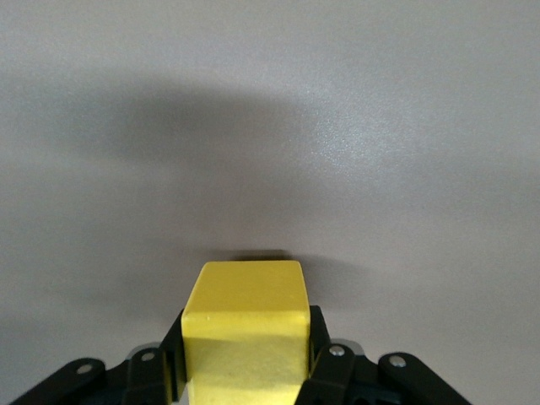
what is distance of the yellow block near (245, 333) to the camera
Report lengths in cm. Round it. About 12 centimetres.
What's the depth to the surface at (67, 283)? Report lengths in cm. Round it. About 18 centimetres.
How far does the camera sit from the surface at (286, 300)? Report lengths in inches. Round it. About 5 inches.
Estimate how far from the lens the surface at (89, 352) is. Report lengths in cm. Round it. About 19 centimetres.
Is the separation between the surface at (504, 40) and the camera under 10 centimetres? No.
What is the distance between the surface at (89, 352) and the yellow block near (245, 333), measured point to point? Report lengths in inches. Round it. About 5 inches.
